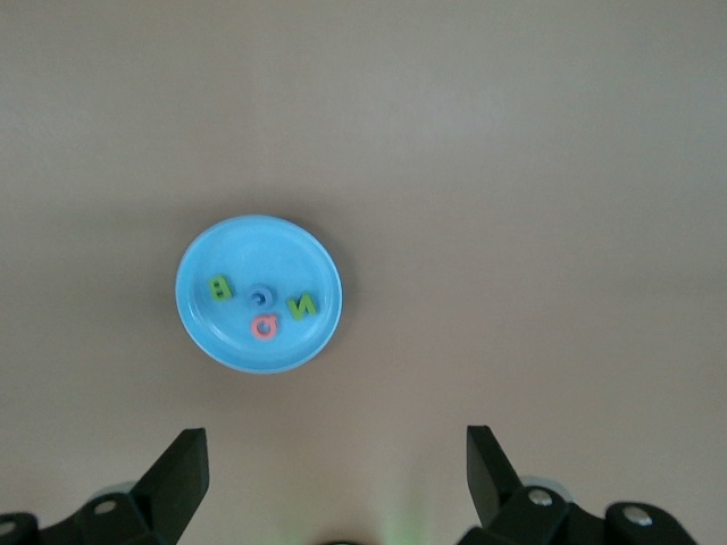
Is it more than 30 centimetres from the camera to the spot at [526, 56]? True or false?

True.

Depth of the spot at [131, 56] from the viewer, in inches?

18.8 inches.

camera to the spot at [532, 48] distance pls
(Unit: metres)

0.491 metres.

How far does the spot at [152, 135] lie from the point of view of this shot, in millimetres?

501 millimetres.

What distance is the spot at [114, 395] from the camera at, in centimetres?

58.4 centimetres.

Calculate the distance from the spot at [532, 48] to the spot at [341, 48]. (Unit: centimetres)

21.4 centimetres.

